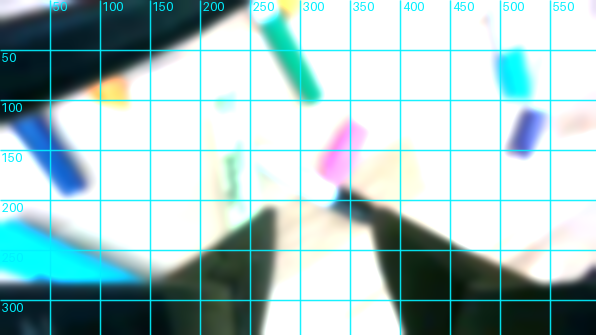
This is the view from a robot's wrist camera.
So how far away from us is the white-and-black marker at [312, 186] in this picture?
About 6.5 inches.
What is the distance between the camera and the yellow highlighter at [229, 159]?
About 5.5 inches.
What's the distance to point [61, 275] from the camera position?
About 4.9 inches.
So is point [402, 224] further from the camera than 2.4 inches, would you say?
Yes.
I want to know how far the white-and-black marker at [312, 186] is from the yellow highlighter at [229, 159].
About 1.9 inches.
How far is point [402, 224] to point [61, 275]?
About 5.4 inches.
